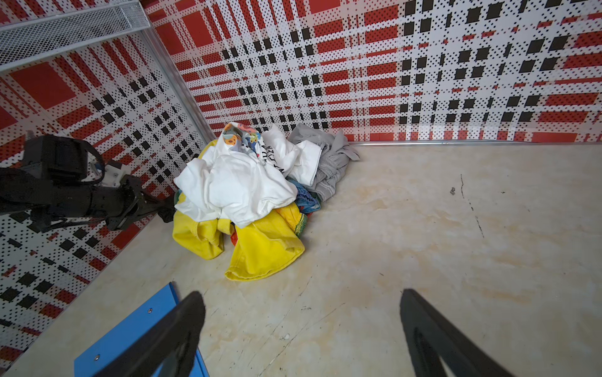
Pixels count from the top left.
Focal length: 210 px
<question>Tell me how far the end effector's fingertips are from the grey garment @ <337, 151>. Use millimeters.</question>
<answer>430 mm</answer>
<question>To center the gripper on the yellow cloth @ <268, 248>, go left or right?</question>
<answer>Left</answer>
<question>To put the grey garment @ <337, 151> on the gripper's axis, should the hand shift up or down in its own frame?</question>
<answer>Down</answer>
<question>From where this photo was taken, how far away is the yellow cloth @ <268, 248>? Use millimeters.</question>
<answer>395 mm</answer>
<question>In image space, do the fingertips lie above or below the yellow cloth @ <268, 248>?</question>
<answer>Below</answer>
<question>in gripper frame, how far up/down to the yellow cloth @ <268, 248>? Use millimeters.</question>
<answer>Down by 190 mm</answer>
